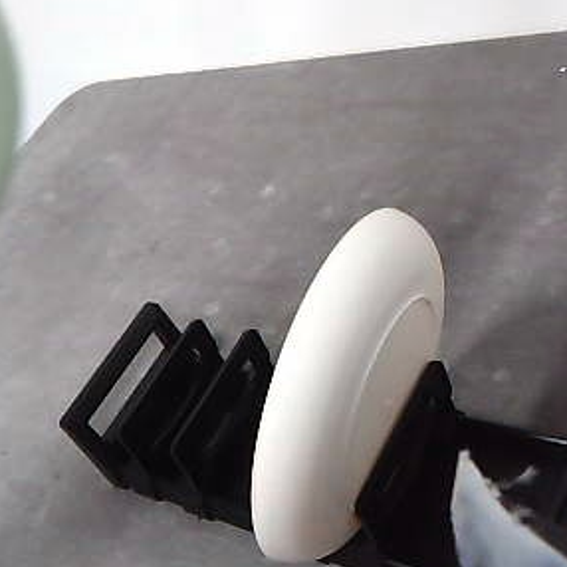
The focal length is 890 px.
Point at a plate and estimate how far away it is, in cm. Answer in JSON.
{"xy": [361, 341], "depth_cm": 40.8}
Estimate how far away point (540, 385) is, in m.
0.56
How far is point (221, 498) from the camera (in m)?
0.59
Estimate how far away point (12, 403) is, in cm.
80.6
